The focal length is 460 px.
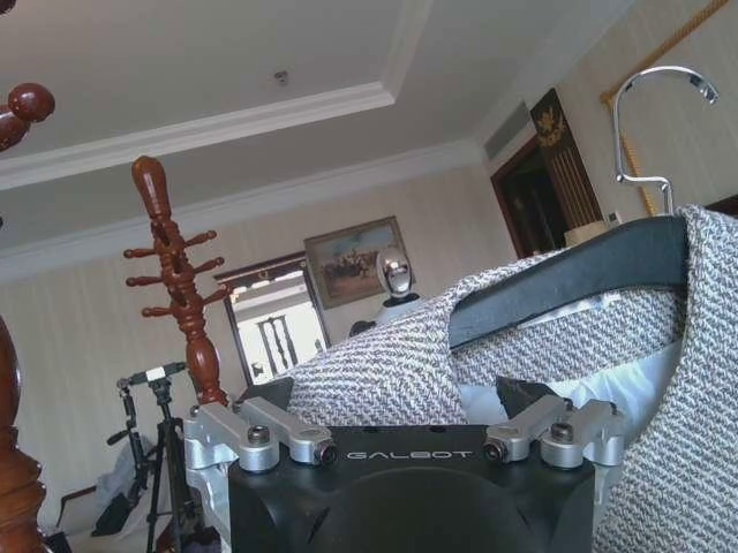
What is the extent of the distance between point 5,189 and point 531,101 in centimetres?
337.5

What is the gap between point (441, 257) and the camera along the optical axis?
396.2cm

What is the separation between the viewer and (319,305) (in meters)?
3.692

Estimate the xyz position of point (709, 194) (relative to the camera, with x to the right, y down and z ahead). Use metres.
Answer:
(1.619, -0.426, 2.155)

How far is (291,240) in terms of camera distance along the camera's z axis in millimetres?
3782

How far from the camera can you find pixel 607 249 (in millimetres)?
231

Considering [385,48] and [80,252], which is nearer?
[385,48]

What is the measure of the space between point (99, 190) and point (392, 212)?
2.201m

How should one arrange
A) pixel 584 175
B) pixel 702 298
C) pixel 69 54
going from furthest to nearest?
pixel 584 175, pixel 69 54, pixel 702 298

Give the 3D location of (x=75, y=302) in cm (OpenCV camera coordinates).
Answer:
(-226.9, 14.9, 346.5)

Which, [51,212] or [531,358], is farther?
[51,212]

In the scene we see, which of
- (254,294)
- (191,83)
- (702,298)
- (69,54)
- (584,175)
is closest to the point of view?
(702,298)

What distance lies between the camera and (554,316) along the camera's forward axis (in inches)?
9.32

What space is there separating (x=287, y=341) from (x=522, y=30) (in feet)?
8.746

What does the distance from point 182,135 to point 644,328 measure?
295.6 cm

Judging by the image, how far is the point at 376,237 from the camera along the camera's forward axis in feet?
12.733

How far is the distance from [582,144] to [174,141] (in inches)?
99.78

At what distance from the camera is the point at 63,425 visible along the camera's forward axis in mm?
3334

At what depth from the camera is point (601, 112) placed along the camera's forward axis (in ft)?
8.713

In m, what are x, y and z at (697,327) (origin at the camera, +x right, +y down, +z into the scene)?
(0.154, 0.021, 0.213)

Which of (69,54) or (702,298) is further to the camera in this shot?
(69,54)

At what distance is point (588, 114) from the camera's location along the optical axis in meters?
2.757

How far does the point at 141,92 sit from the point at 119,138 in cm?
46.2
